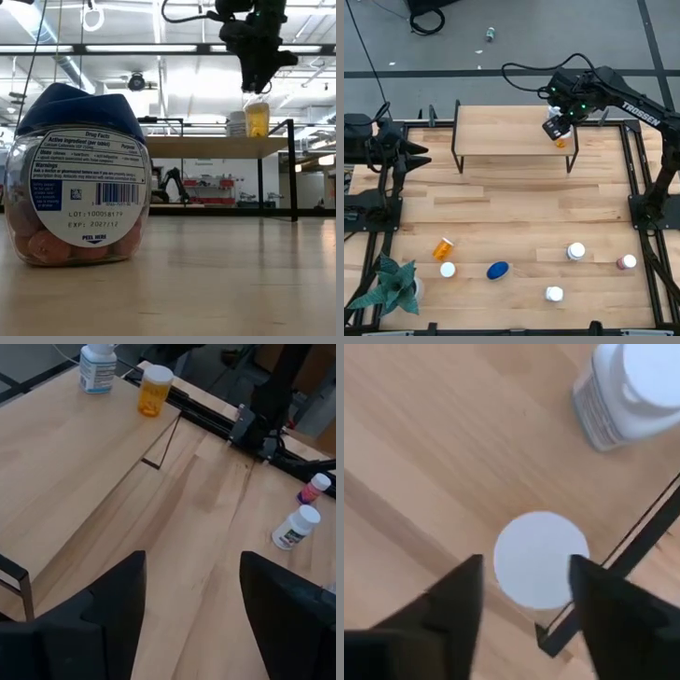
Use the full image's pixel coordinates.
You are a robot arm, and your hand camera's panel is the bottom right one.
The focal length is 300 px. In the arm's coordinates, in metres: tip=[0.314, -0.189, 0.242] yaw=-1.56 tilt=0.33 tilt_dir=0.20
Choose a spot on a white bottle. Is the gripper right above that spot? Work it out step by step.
White bottle: pixel (643, 386)
Going straight down, the gripper lands at: (527, 552)
Gap right in the picture ≈ 0.046 m
Gap up in the picture ≈ 0.069 m
Picture right, in the arm's axes = (cos(yaw), sin(yaw)) = (cos(-1.56), sin(-1.56)) = (0.011, -1.000)
Picture up, in the arm's axes = (-sin(yaw), cos(yaw)) = (1.000, 0.011)
Move = gap right × picture right + gap up × picture up = 0.046 × (0.011, -1.000) + 0.069 × (1.000, 0.011) = (0.070, -0.045) m
Goal = tip + move = (0.314, -0.189) + (0.070, -0.045) = (0.384, -0.234) m
Length of the move = √(0.070² + (-0.045)²) = 0.083 m
Lined up (within 0.02 m)? 0.083 ≥ 0.02, so no
